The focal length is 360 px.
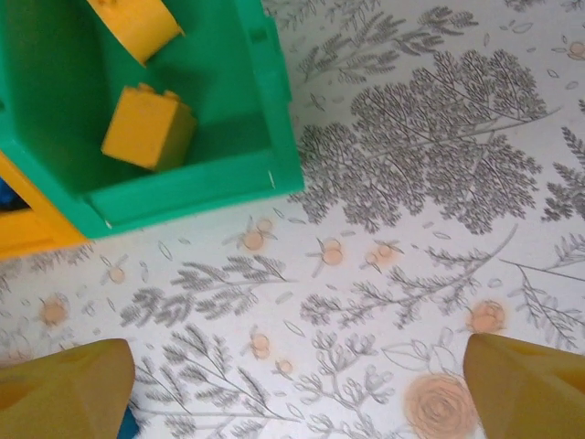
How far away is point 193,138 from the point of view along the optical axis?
0.218 metres

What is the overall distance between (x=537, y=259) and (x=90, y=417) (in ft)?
0.714

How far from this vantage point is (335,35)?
217 millimetres

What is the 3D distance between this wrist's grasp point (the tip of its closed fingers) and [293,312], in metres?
0.118

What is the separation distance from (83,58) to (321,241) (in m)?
0.176

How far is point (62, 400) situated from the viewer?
6.7 cm

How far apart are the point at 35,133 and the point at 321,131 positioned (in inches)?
5.66

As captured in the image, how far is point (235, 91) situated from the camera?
8.57 inches

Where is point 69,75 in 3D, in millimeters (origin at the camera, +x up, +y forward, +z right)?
(77, 189, -121)

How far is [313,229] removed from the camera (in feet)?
0.694

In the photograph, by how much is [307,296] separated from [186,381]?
0.294 feet

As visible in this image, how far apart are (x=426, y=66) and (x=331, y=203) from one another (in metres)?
0.099

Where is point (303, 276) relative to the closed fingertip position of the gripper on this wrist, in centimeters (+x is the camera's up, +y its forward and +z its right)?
(0.2, 11.7, 0.3)

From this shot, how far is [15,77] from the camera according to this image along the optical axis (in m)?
0.151

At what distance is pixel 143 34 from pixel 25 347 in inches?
8.16

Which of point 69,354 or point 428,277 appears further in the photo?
point 428,277

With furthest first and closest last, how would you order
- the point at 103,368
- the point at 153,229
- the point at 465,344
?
the point at 153,229 → the point at 465,344 → the point at 103,368

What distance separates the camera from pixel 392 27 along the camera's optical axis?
214 millimetres

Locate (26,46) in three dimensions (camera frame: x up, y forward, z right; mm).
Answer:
(80, 163, -123)

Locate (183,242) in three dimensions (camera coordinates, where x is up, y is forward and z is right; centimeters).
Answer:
(-1.5, 21.9, -6.9)

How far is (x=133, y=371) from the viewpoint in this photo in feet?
0.313

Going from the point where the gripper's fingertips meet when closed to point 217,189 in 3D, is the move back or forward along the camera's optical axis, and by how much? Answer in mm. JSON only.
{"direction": "forward", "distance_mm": 87}

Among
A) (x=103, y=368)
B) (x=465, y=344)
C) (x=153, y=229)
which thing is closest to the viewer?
(x=103, y=368)

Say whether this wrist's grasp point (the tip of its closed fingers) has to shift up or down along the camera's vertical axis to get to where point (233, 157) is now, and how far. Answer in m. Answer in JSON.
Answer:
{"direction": "up", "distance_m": 0.065}

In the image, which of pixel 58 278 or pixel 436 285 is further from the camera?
pixel 58 278

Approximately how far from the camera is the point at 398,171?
0.208m

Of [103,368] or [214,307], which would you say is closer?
[103,368]
